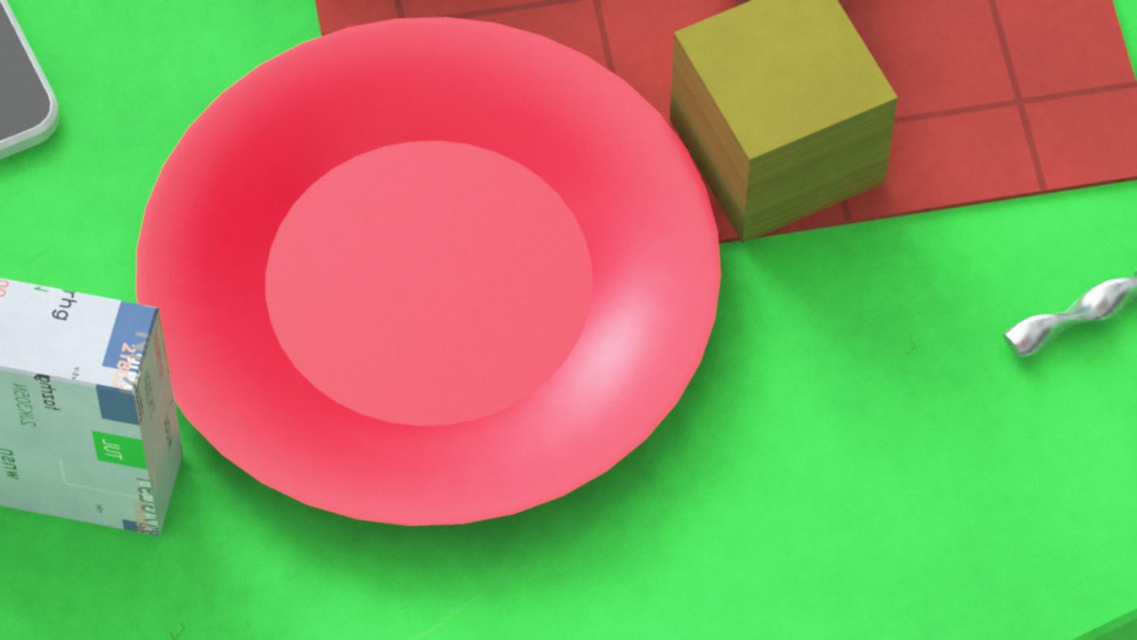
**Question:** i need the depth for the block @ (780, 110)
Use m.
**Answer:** 1.176 m

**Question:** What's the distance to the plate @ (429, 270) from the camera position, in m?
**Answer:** 1.199 m

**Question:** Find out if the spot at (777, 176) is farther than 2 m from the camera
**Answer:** No

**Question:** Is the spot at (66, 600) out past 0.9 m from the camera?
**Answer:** Yes

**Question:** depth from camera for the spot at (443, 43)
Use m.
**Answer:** 1.226 m

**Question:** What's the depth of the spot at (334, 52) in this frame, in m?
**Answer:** 1.224 m

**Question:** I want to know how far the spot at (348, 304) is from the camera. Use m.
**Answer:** 1.194 m

